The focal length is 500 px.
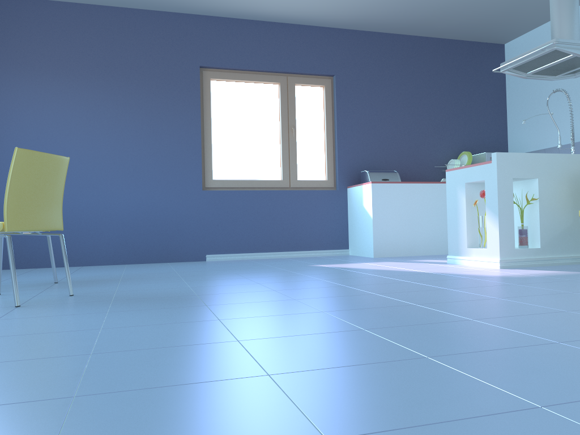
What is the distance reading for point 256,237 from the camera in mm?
5207

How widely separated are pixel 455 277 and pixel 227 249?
8.90 feet

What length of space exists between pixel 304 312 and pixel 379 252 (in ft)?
10.5

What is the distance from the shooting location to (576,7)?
3975 mm

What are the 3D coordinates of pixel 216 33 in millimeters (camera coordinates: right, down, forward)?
(-751, -1888, 5144)

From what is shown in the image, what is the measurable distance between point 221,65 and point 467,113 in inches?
116

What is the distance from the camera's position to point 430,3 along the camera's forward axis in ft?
16.3

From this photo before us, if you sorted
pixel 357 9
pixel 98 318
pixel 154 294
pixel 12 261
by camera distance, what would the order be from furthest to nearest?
1. pixel 357 9
2. pixel 154 294
3. pixel 12 261
4. pixel 98 318

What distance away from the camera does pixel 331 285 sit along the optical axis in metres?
2.69

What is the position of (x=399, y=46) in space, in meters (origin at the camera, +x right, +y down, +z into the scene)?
(1.25, -1.96, 5.74)

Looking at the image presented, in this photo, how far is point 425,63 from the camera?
19.2ft

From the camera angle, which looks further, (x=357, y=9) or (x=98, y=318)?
(x=357, y=9)

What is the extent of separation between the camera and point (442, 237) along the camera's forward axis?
5.15 metres

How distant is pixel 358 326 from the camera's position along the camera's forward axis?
1.58m

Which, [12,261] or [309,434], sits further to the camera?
[12,261]

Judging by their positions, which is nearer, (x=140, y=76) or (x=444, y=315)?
(x=444, y=315)

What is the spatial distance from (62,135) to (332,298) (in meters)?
3.58

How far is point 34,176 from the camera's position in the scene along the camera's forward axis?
2.32m

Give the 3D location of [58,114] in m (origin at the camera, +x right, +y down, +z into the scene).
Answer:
(-2.17, -0.96, 4.69)

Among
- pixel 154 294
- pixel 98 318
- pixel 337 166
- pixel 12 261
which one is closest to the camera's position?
pixel 98 318

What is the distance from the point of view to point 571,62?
3.95 meters

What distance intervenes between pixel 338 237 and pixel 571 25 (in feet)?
9.33

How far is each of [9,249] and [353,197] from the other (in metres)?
3.71
